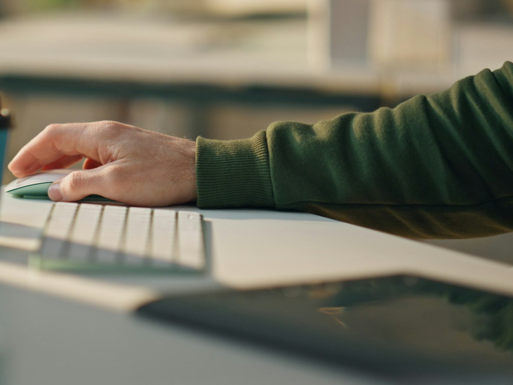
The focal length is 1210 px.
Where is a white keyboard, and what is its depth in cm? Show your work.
Location: (120, 240)
Edges: (44, 238), (202, 241)
Apparent size = sqrt((202 - 44)^2 + (241 - 238)^2) = 158 px
Physical size: about 11.9 cm
Distance = focal length * physical size / apparent size = 1210 * 11.9 / 158 = 91.1 cm
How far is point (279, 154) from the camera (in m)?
1.098
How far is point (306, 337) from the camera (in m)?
0.719
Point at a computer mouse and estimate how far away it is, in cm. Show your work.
Location: (42, 185)
Edges: (7, 184), (110, 200)
Apparent size = sqrt((110 - 7)^2 + (200 - 184)^2) = 104 px
Physical size: about 9.5 cm
Distance = focal length * physical size / apparent size = 1210 * 9.5 / 104 = 110.5 cm
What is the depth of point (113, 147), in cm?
111.4
